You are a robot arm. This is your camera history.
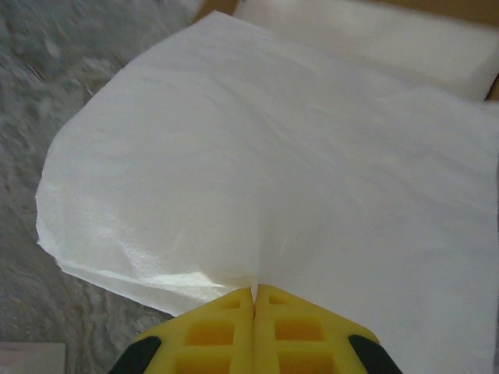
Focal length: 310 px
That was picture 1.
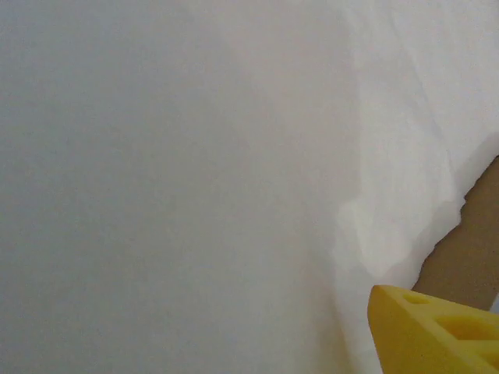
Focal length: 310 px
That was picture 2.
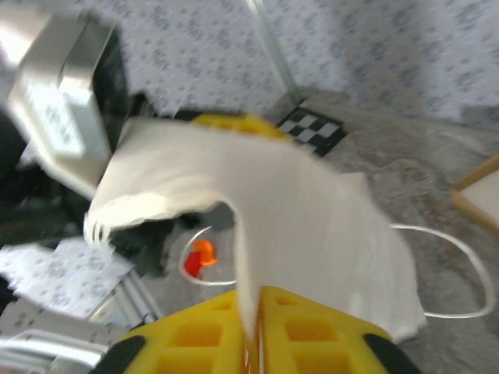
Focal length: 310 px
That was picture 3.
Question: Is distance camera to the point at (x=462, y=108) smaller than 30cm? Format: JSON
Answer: {"answer": false}

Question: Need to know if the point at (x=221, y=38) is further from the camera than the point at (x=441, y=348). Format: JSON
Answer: {"answer": true}

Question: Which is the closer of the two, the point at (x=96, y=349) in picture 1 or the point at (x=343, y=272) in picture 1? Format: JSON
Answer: {"answer": "point at (x=343, y=272) in picture 1"}

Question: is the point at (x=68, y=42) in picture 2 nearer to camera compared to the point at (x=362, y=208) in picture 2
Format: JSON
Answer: {"answer": true}

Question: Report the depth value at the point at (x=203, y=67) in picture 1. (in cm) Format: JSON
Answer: {"answer_cm": 22}

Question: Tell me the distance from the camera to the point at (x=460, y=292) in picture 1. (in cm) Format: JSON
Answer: {"answer_cm": 18}

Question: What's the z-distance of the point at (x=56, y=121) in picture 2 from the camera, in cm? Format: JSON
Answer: {"answer_cm": 9}

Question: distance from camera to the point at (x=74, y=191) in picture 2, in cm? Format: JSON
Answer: {"answer_cm": 9}

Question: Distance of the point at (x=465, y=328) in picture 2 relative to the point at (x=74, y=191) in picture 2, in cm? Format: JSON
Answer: {"answer_cm": 11}

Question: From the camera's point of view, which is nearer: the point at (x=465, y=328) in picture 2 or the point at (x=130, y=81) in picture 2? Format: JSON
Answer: {"answer": "point at (x=465, y=328) in picture 2"}

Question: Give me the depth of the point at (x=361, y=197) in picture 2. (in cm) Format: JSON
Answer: {"answer_cm": 13}

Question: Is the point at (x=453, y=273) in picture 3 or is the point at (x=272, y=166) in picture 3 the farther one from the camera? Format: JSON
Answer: {"answer": "point at (x=453, y=273) in picture 3"}

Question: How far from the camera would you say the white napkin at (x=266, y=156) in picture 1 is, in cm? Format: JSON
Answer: {"answer_cm": 20}

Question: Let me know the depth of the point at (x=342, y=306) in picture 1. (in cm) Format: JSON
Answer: {"answer_cm": 18}

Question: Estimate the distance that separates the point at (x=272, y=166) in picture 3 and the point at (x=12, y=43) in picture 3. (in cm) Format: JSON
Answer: {"answer_cm": 11}

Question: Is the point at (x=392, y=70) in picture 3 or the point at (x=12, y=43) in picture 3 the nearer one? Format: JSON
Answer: {"answer": "point at (x=12, y=43) in picture 3"}

